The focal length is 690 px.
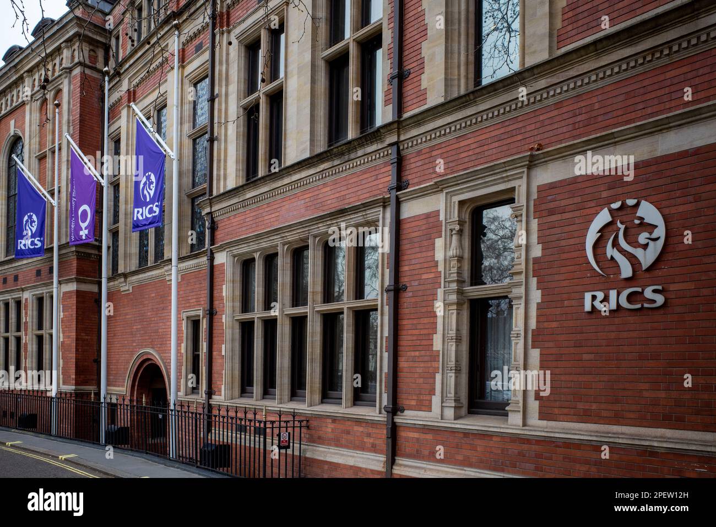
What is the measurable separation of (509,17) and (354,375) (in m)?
6.06

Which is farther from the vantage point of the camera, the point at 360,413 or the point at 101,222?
the point at 101,222

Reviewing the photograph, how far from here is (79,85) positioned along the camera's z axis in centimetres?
2330

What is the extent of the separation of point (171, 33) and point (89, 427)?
1165 centimetres

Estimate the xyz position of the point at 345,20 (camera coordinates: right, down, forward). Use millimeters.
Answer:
(-233, -4580, 13008)

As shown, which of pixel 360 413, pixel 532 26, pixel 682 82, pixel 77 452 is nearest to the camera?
pixel 682 82

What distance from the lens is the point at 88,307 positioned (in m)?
22.9

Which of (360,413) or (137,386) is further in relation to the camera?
(137,386)

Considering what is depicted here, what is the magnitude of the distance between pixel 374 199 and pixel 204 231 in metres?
7.97

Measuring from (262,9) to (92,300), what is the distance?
12594 mm

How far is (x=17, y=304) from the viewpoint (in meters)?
26.7

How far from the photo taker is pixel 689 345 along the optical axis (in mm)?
6734

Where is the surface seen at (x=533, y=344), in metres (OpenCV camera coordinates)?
(2.11, 0.98, 8.30)

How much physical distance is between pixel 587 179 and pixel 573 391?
7.90 feet

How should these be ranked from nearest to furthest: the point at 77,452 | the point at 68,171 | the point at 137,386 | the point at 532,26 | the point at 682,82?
the point at 682,82
the point at 532,26
the point at 77,452
the point at 137,386
the point at 68,171

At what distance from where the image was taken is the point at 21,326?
26203mm

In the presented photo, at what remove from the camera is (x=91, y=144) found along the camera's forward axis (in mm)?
23359

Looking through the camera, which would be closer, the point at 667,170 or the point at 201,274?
the point at 667,170

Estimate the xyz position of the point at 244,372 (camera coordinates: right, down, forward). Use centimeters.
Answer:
(-250, 240, 1516)

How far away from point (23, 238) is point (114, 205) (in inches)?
119

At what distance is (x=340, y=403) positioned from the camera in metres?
12.0

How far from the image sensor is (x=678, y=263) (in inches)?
273

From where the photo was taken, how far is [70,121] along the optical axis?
2359 centimetres
